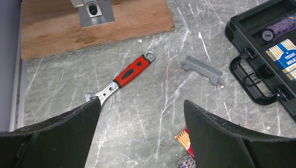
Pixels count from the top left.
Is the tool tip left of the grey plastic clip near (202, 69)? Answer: Yes.
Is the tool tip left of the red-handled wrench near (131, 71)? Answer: No.
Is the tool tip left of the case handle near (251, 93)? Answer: Yes.
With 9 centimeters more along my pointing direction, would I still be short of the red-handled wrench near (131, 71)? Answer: Yes.
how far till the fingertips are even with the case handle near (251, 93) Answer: About 14.1 centimeters.
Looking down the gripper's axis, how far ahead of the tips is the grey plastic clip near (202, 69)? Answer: About 20.7 centimeters.
